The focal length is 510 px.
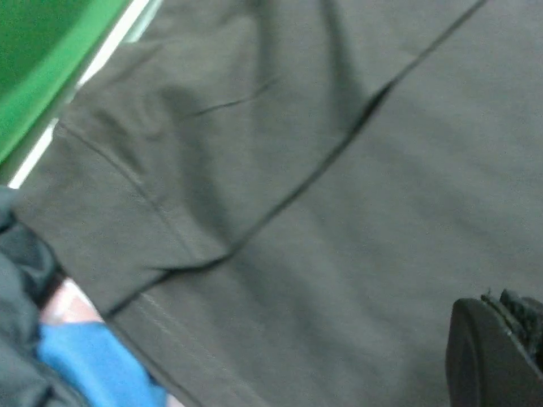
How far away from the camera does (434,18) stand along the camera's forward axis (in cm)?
25.0

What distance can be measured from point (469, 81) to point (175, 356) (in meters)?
0.200

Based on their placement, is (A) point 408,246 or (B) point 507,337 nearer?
(B) point 507,337

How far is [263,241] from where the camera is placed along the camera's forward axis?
260 millimetres

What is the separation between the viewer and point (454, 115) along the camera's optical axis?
9.42 inches

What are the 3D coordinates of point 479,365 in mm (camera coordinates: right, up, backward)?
(37, -29, -89)

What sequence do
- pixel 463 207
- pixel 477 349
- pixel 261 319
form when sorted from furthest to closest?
pixel 261 319, pixel 463 207, pixel 477 349

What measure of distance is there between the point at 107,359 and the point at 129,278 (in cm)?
4.1

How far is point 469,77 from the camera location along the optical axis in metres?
0.241

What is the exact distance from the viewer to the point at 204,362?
26.2 centimetres

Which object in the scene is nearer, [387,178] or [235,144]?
[387,178]

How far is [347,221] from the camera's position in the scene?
0.243 meters

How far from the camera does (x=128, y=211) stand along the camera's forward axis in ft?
0.908

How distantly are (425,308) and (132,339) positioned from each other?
0.150 metres

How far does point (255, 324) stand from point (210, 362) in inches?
1.19

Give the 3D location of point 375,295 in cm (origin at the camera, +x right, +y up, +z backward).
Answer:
(5.0, -4.4, -24.1)

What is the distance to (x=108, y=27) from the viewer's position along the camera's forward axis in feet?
0.973

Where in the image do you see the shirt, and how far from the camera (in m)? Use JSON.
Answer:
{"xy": [389, 169], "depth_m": 0.242}
